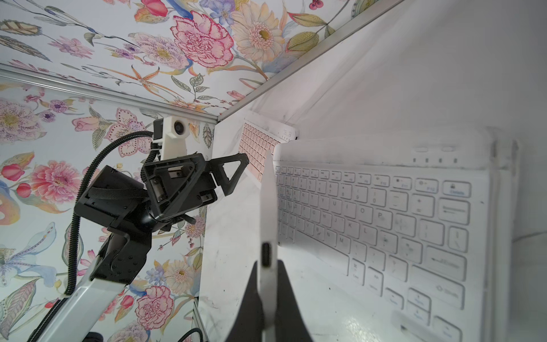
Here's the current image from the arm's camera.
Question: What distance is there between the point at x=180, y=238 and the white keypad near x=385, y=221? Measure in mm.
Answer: ~832 mm

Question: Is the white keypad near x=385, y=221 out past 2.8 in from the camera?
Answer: yes

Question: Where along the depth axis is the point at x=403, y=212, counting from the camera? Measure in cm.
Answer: ~15 cm

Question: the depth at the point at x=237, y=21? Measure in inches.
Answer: ~13 in

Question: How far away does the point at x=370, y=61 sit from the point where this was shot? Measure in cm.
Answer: ~24 cm

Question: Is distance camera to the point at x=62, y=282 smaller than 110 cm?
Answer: yes

